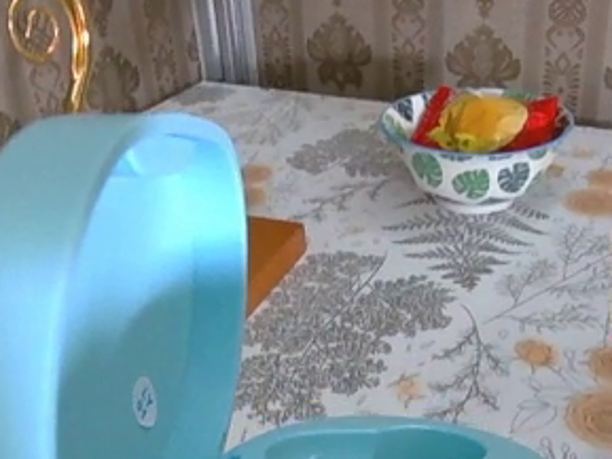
Estimate how far from the lens point (464, 180) is. Roughly is fine.
=> 490 millimetres
Estimate how far from the lens point (538, 396) is. Roughly is fine.
=> 362 millimetres
Estimate how far from the lens point (445, 5) is. Roughly is fine.
=> 724 millimetres
Estimate how far from the lens point (414, 9) is. Roughly is fine.
=> 741 millimetres
Estimate how far from the lens point (568, 127) is. Roughly is fine.
=> 500 millimetres
Estimate how far from the lens point (560, 297) is. Roughly is fine.
=> 432 millimetres
Give the depth of point (530, 269) relative to the camera. Roughly is fine.
=> 460 millimetres
